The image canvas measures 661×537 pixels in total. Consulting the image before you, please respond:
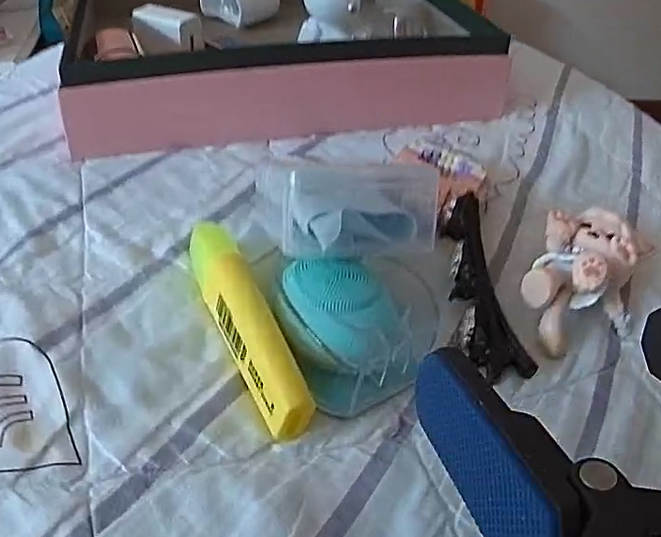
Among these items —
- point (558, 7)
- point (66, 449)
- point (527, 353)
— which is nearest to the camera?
point (66, 449)

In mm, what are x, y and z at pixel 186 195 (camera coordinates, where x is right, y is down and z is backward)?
(-73, -37, -286)

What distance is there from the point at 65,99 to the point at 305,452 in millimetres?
225

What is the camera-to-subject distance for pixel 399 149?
0.337 metres

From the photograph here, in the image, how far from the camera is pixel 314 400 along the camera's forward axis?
0.653 ft

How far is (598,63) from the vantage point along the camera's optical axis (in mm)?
1840

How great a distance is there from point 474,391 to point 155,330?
0.150 m

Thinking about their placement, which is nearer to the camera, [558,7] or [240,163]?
[240,163]

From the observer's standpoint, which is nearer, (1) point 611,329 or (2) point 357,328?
(2) point 357,328

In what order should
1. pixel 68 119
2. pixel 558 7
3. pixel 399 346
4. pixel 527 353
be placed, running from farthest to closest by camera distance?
pixel 558 7 → pixel 68 119 → pixel 527 353 → pixel 399 346

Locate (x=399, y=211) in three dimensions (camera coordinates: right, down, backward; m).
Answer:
(0.026, -0.021, -0.219)

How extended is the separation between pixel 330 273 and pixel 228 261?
0.041m

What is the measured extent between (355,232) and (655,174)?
0.252 metres

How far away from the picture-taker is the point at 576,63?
1.816m

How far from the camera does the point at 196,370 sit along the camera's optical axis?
0.684 ft

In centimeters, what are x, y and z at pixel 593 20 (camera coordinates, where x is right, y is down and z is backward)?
(95.9, -78.0, -172.0)

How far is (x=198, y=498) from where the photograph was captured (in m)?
0.170

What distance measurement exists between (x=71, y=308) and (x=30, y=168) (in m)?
0.117

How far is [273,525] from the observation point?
0.166 m

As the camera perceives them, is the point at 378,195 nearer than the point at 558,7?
Yes

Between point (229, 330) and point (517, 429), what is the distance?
0.458 feet

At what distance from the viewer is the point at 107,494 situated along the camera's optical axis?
16.6cm

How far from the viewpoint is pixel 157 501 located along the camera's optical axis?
0.167 metres
